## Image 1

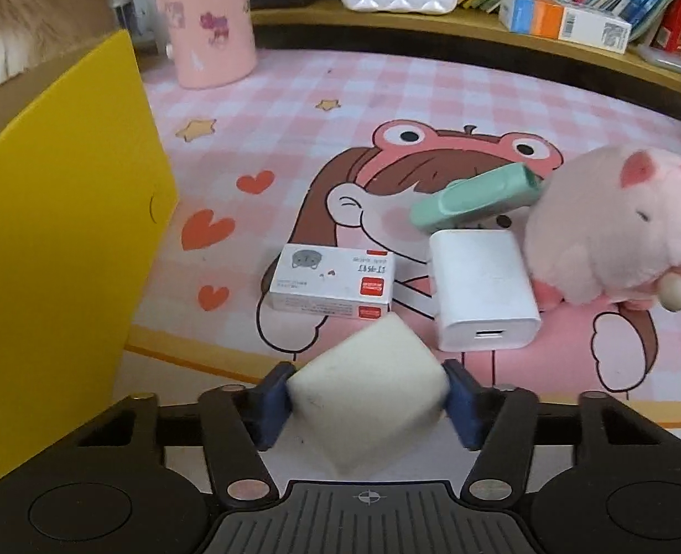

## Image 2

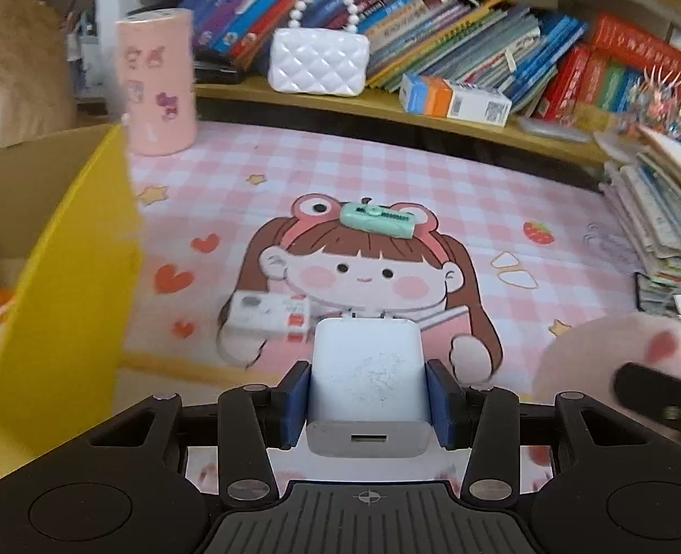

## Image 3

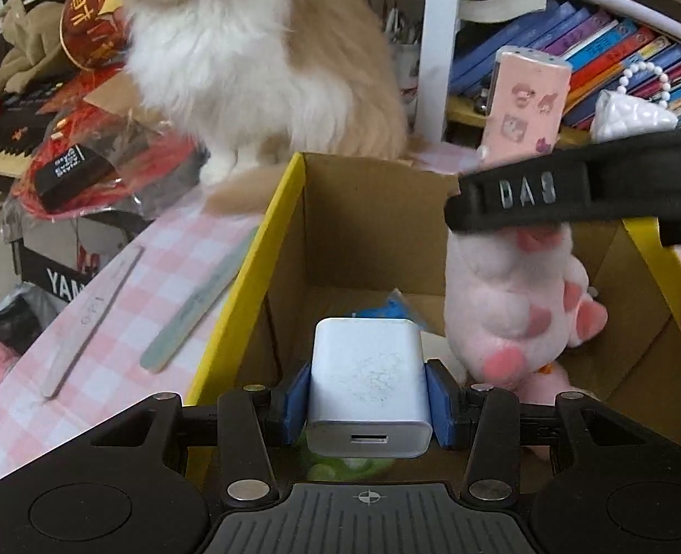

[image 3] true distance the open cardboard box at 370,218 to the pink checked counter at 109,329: 22.4 cm
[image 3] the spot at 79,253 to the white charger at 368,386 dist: 123.1 cm
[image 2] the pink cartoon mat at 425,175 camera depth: 46.5 cm
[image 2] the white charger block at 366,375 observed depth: 13.5 cm
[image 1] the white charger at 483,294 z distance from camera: 16.4 cm
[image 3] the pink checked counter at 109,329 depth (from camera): 29.6 cm
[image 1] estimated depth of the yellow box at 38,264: 12.3 cm
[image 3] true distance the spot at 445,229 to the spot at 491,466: 22.6 cm
